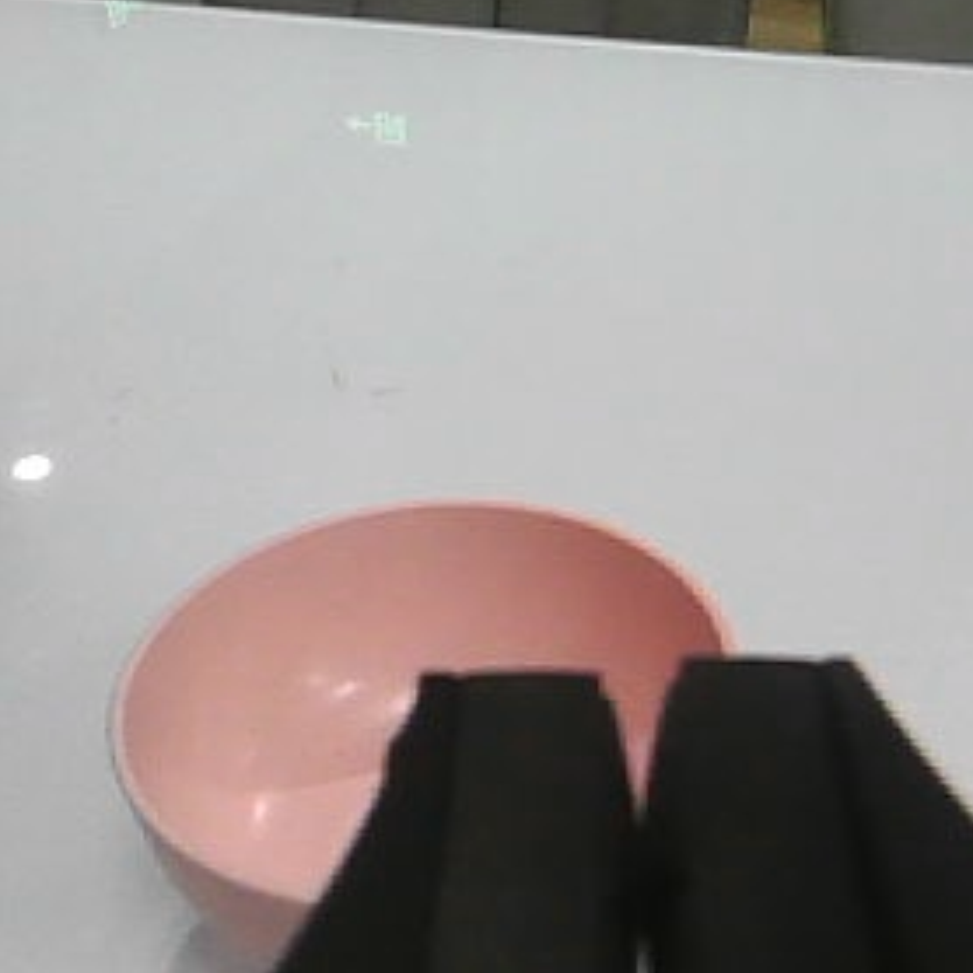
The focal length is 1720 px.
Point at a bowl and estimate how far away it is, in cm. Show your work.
Pixel: (264, 698)
Edges: (130, 800), (674, 568)
Apparent size = sqrt((674 - 130)^2 + (800 - 568)^2) = 591 px
True size ≈ 13.1 cm
Distance from the camera = focal length * true size / apparent size = 1720 * 13.1 / 591 = 38.1 cm
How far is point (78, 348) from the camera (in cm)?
62.9
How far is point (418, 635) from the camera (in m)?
0.427
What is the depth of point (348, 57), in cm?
91.2
